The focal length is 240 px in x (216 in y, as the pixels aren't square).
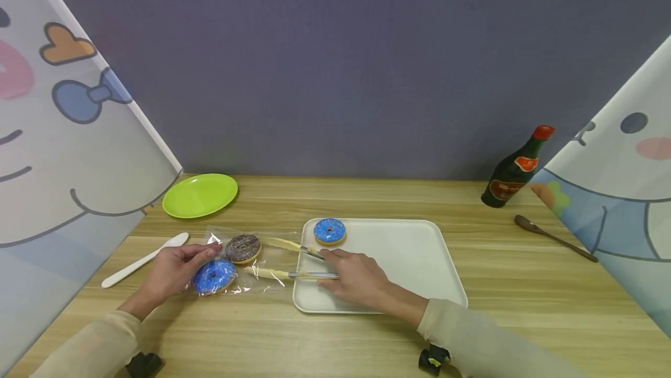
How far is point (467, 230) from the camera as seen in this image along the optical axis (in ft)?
1.756

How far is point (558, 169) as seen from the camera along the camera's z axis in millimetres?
591

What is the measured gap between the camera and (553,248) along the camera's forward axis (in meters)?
0.503

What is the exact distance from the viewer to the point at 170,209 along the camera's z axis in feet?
1.826

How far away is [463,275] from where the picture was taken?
17.80 inches

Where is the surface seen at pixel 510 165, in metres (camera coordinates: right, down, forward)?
(0.386, -0.059, 0.528)

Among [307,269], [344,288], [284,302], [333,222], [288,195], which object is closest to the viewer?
[344,288]

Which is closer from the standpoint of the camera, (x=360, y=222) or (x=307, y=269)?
(x=307, y=269)

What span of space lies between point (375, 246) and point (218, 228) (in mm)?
341

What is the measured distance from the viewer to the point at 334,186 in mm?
642

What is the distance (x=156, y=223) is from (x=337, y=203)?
42.4 centimetres

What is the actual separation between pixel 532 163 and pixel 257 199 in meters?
0.634

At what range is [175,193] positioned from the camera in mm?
584

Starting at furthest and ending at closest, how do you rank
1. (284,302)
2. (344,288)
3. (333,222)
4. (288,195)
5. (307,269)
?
1. (288,195)
2. (333,222)
3. (307,269)
4. (284,302)
5. (344,288)

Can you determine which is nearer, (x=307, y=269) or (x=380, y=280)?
(x=380, y=280)

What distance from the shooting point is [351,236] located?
52.4 centimetres

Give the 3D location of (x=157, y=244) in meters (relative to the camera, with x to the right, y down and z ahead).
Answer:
(-0.382, 0.129, 0.500)

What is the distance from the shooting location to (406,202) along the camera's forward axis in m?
0.605

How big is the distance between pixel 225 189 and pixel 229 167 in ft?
0.293

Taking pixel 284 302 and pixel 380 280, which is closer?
pixel 380 280

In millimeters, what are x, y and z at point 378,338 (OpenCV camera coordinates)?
(65, 261, 373)

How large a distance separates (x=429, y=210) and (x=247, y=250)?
430 millimetres

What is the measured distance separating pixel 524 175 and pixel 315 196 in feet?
1.602
